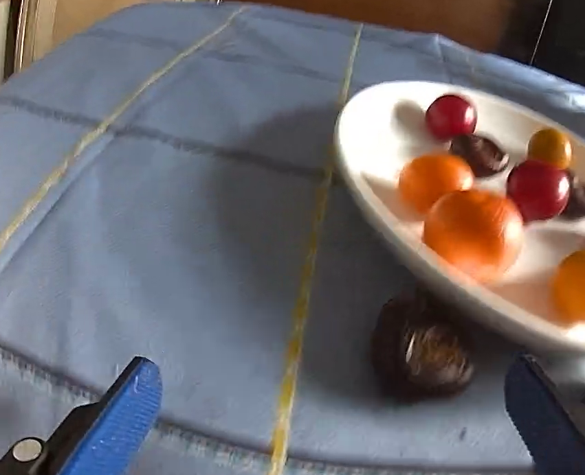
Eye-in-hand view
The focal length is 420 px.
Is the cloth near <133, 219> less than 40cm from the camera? Yes
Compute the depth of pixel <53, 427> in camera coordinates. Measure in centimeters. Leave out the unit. 12.5
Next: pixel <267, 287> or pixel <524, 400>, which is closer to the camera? pixel <524, 400>
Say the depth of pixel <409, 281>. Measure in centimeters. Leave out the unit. 20.1
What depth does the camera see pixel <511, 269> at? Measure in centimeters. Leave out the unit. 20.5
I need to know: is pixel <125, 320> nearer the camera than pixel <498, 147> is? Yes
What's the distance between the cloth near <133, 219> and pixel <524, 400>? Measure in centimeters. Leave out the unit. 18.9
